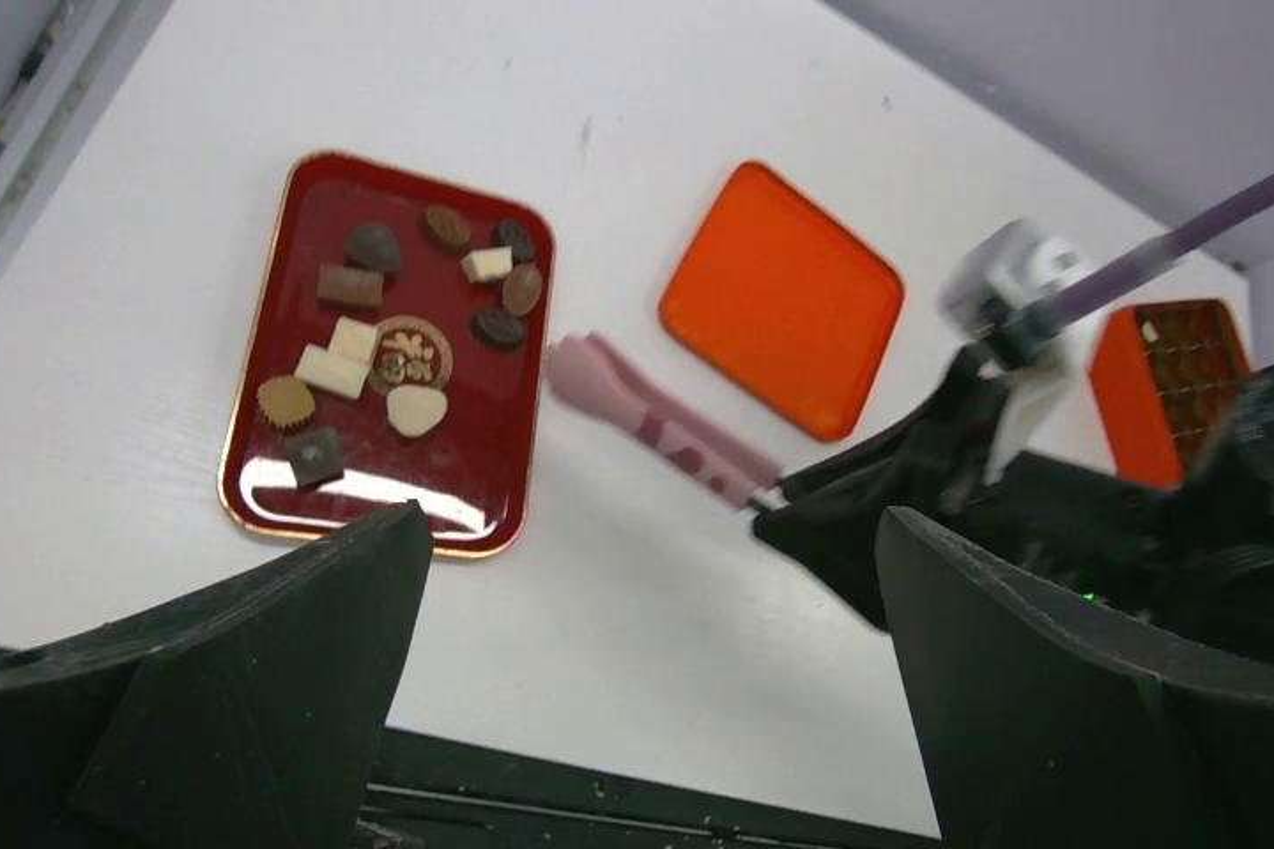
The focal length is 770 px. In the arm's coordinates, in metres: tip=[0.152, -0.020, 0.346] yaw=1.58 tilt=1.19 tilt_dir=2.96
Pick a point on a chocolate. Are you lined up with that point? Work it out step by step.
Chocolate: at (494, 322)
Where the gripper would land if lowered straight down: (429, 594)
Gap right in the picture ≈ 0.024 m
Gap up in the picture ≈ 0.172 m
Picture right, in the arm's axes = (cos(yaw), sin(yaw)) = (cos(1.58), sin(1.58)) = (-0.009, 1.000)
Picture up, in the arm's axes = (-sin(yaw), cos(yaw)) = (-1.000, -0.009)
Move = gap right × picture right + gap up × picture up = 0.024 × (-0.009, 1.000) + 0.172 × (-1.000, -0.009) = (-0.172, 0.022) m
New position = tip + move = (0.152, -0.020) + (-0.172, 0.022) = (-0.020, 0.002) m
Distance to move = √((-0.172)² + 0.022²) = 0.173 m
Lined up (within 0.02 m)? 0.173 ≥ 0.02, so no
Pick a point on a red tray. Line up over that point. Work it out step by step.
Red tray: at (457, 469)
Where the gripper would land if lowered straight down: (429, 594)
Gap right in the picture ≈ 0.010 m
Gap up in the picture ≈ 0.076 m
Picture right, in the arm's axes = (cos(yaw), sin(yaw)) = (cos(1.58), sin(1.58)) = (-0.009, 1.000)
Picture up, in the arm's axes = (-sin(yaw), cos(yaw)) = (-1.000, -0.009)
Move = gap right × picture right + gap up × picture up = 0.010 × (-0.009, 1.000) + 0.076 × (-1.000, -0.009) = (-0.076, 0.009) m
New position = tip + move = (0.152, -0.020) + (-0.076, 0.009) = (0.076, -0.011) m
Distance to move = √((-0.076)² + 0.009²) = 0.077 m
Lined up before moving (within 0.02 m)? 0.077 ≥ 0.02, so no
